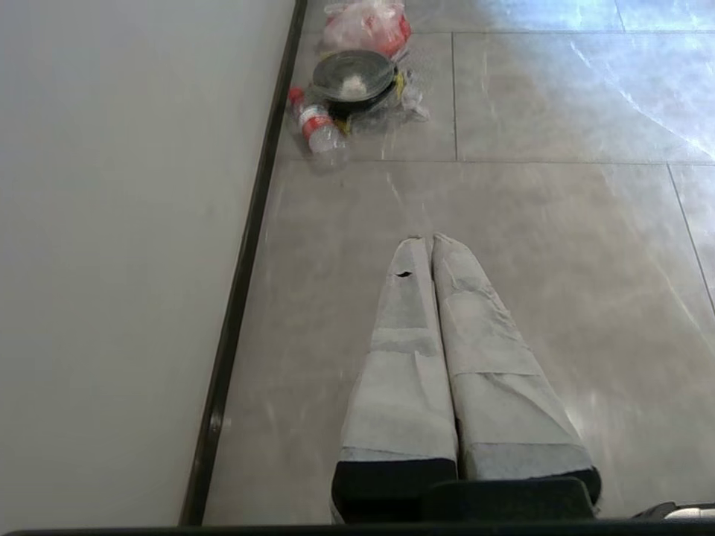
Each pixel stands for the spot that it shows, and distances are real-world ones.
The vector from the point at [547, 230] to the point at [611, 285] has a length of 14 centimetres.
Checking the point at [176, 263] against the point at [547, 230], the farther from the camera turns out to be the point at [547, 230].
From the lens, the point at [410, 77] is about 108 centimetres away.
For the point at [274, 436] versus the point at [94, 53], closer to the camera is the point at [94, 53].
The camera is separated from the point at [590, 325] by 75 centimetres.
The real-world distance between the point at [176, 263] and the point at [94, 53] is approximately 25 centimetres.
